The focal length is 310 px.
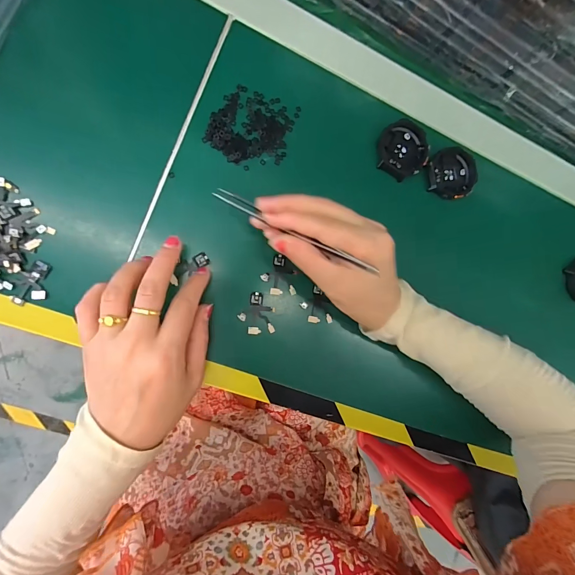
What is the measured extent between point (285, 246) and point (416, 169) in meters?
0.172

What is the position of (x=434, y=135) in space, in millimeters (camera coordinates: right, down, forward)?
(142, -146, 299)

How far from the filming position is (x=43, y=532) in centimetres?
21.6

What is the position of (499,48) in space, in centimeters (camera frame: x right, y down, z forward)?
(18.7, -21.1, 27.3)

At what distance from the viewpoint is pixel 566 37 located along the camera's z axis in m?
0.248

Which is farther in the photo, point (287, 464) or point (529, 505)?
point (287, 464)

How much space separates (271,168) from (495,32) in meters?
0.224

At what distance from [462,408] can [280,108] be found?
33.0cm

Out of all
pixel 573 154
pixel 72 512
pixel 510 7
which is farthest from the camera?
pixel 573 154

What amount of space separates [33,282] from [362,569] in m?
0.302

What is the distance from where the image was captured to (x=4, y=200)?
0.229 m

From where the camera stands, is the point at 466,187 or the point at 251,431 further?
the point at 251,431

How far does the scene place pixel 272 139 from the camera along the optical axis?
27.3 centimetres

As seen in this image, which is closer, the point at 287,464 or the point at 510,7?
the point at 510,7

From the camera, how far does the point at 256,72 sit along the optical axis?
0.273m

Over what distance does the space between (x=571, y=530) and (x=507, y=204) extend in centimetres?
30.8

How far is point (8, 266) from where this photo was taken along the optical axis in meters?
0.225

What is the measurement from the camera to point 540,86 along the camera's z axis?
0.965ft

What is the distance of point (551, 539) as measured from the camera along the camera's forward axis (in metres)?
0.205

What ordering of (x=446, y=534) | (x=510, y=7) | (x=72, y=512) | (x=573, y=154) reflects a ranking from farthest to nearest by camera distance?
(x=446, y=534)
(x=573, y=154)
(x=510, y=7)
(x=72, y=512)

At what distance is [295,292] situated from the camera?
27.7cm

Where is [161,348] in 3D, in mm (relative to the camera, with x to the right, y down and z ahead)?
(-82, 39, 201)

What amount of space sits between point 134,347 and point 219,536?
6.03 inches
